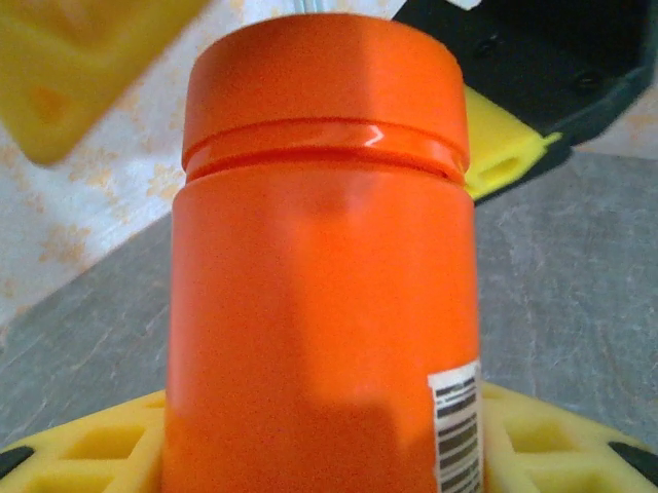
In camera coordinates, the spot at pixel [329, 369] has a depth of 1.9 inches.
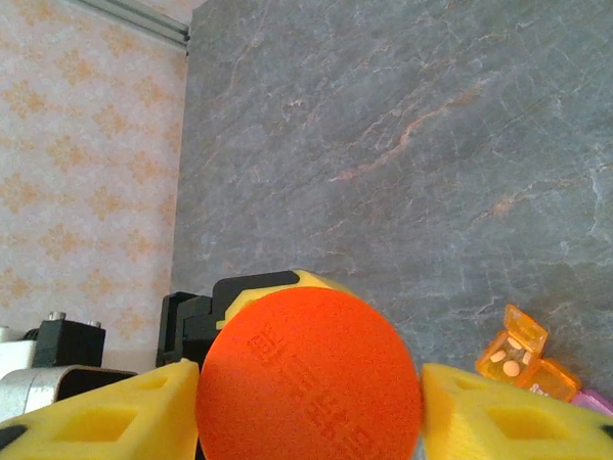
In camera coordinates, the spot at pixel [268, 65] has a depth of 21.0 inches.
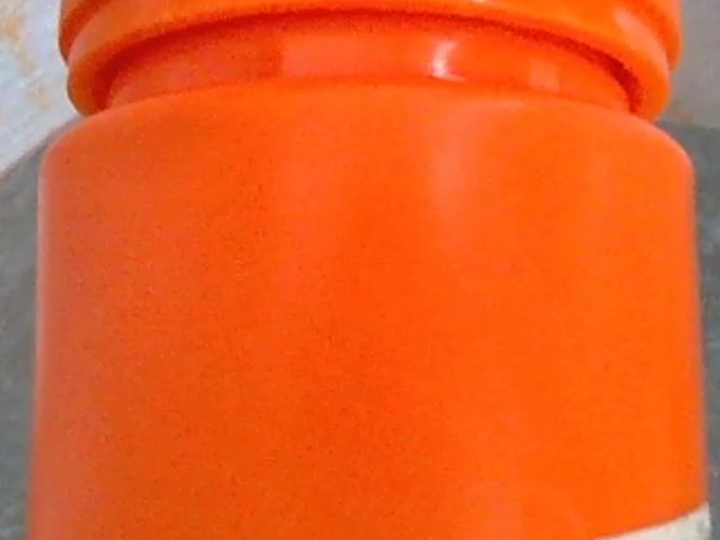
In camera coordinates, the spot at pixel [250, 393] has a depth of 1.9 inches.
